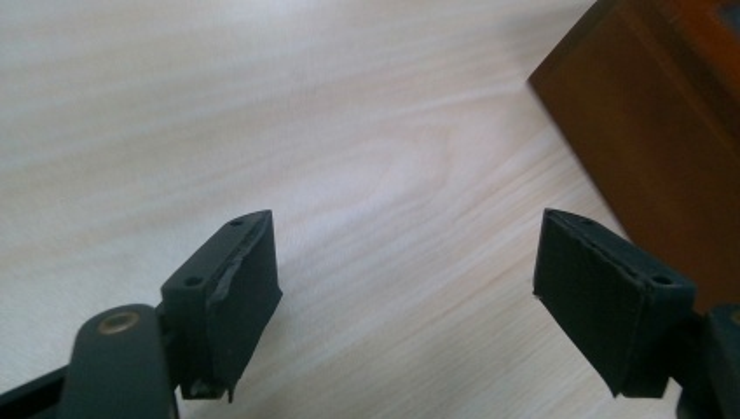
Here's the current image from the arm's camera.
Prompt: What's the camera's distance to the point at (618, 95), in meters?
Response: Maybe 0.147 m.

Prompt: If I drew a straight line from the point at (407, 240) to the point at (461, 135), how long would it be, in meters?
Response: I get 0.056 m.

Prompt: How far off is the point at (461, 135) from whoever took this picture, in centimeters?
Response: It's about 16.4 cm away.

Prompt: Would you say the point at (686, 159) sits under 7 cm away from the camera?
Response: No

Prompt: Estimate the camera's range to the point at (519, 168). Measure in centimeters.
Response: About 16.5 cm.

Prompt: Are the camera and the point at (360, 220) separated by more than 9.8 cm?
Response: Yes

